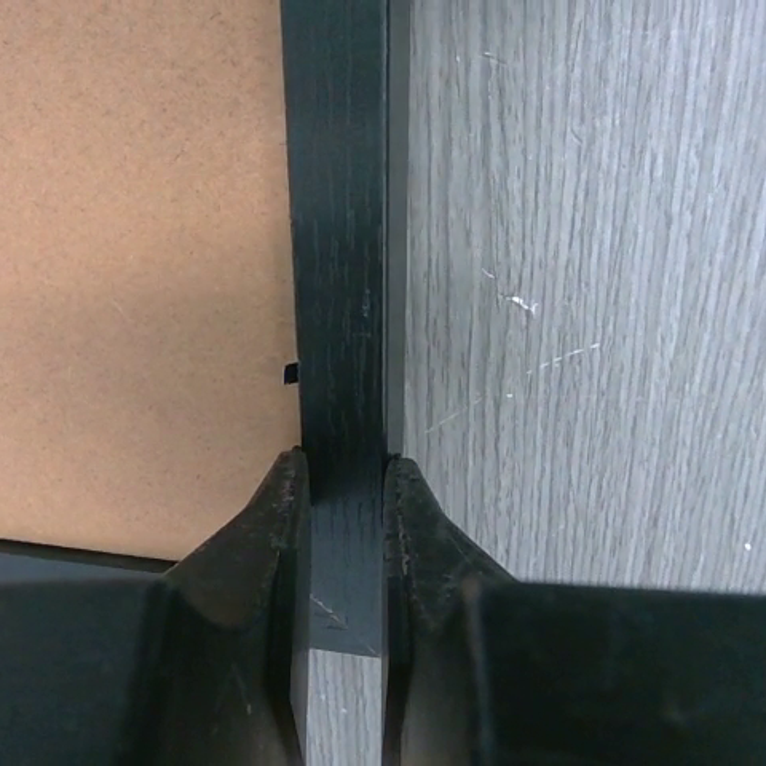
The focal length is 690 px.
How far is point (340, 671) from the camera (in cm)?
23.6
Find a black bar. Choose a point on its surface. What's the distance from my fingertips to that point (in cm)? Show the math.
Where the fingertips would meet: pixel (342, 470), depth ≈ 14.9 cm
Black bar: pixel (347, 48), depth ≈ 12.1 cm
Ahead = object depth - fingertip depth = 12.1 - 14.9 = -2.8 cm
Right of the fingertips ≈ 0.1 cm
Down from the fingertips ≈ -7.8 cm
Straight-line distance = √(ahead² + right² + down²) = √((-2.8)² + 0.1² + (-7.8)²) = 8.3 cm
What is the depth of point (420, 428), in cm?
19.4
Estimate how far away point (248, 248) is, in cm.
15.0
